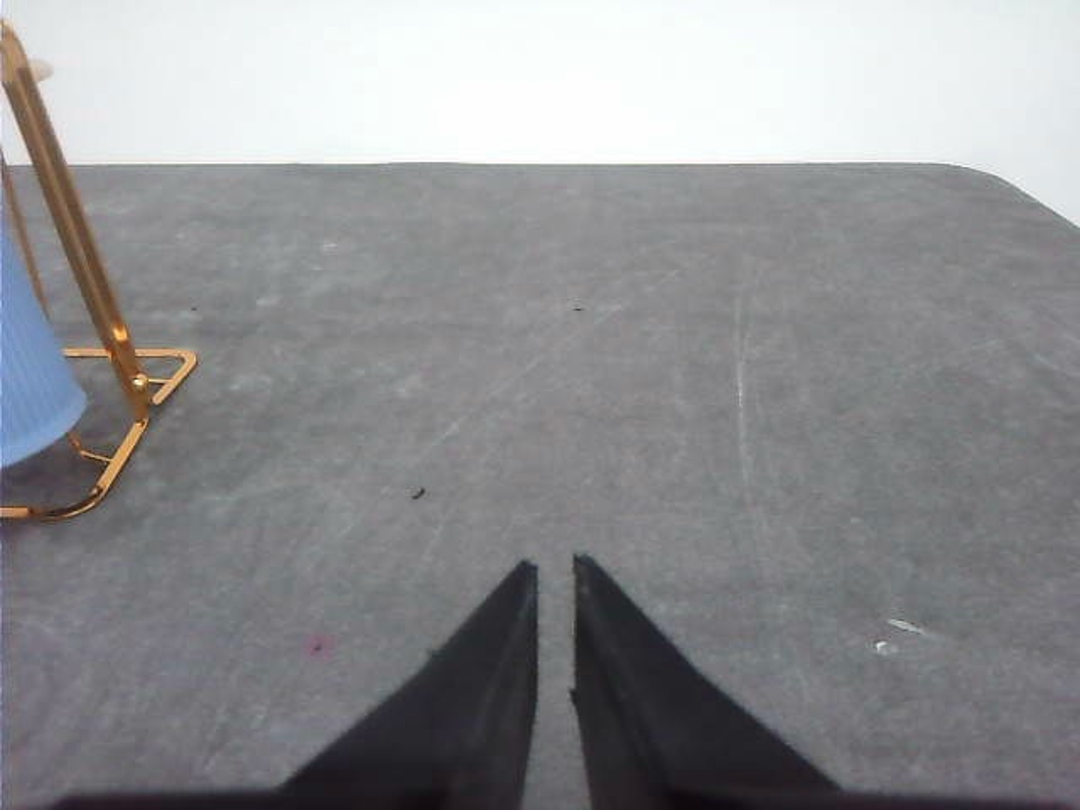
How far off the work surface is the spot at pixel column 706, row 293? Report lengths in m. 0.000 m
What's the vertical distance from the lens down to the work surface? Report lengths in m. 0.206 m
